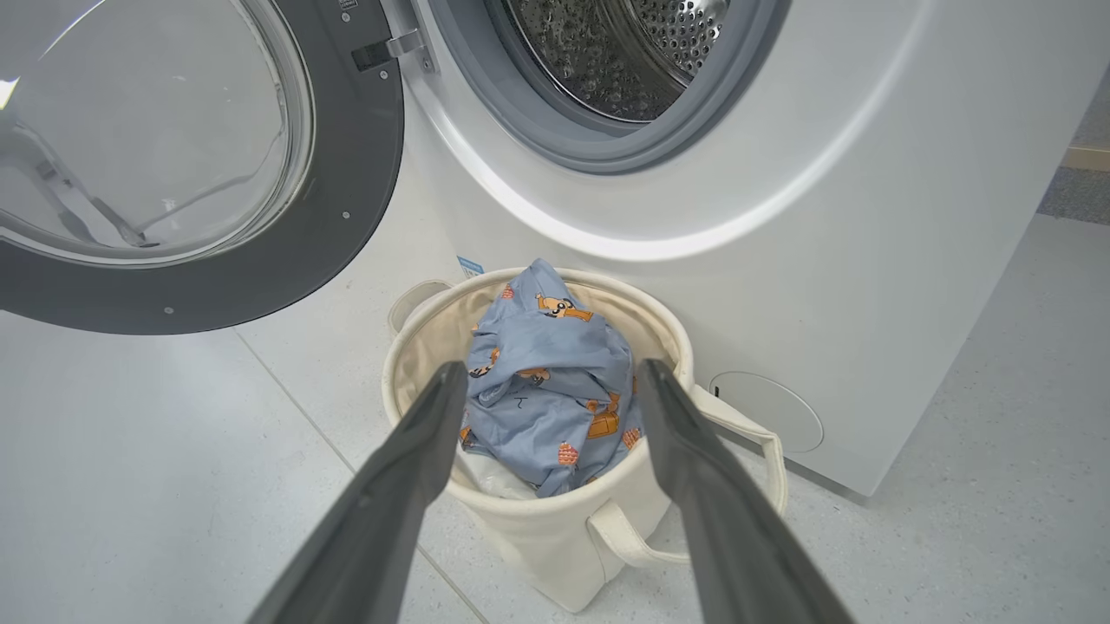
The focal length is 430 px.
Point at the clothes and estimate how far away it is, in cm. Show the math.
Position in the image: (547, 380)
Edges: (485, 455), (610, 324)
Span in pixels = √((610 − 485)² + (455 − 324)²) = 181 px
Real span ≈ 17.4 cm
Distance = focal length × real span ÷ span in pixels = 430 × 17.4 ÷ 181 = 41.3 cm
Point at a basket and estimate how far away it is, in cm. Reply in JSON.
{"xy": [555, 536], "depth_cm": 29.4}
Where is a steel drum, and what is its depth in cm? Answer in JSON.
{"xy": [632, 51], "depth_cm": 62.3}
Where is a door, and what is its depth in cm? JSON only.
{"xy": [174, 146], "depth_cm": 36.9}
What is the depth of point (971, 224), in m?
0.218
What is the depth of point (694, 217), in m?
0.363
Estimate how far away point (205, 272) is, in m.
0.442
